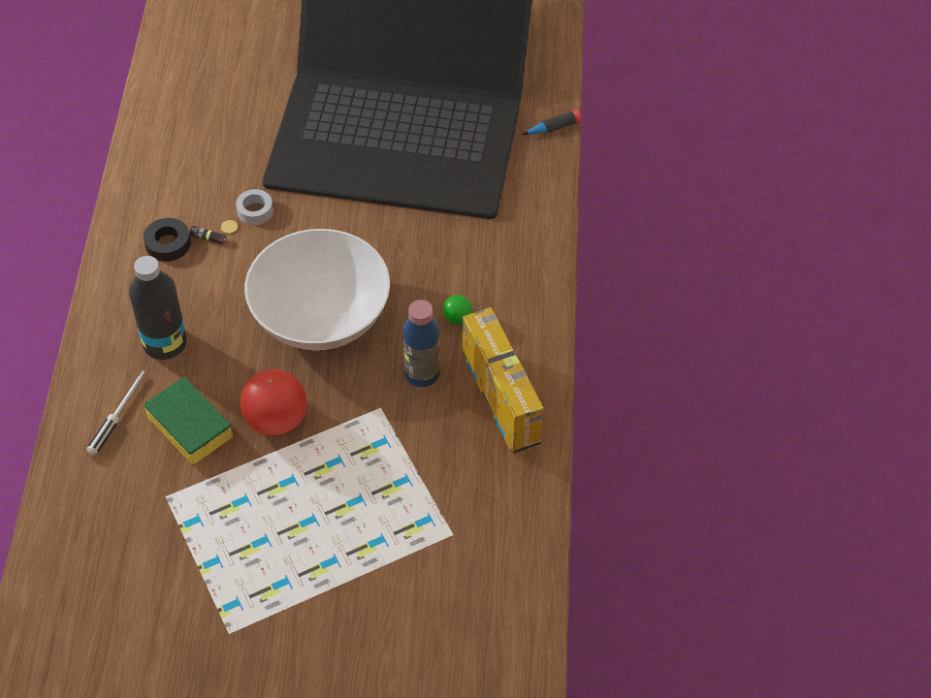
The direct distance between the sponge located at (188, 420) and the battery located at (208, 235) works out to 1.0 ft.
Relative to the camera, the surface at (323, 395) sits at a depth of 7.0 ft.
From the look of it, the bottle located at (421, 345) is 6.8 ft from the camera.
The estimated depth of the sponge located at (188, 420) from the camera is 6.8 ft.
The surface at (334, 195) and the bottle located at (421, 345) sit about 1.2 ft from each other.
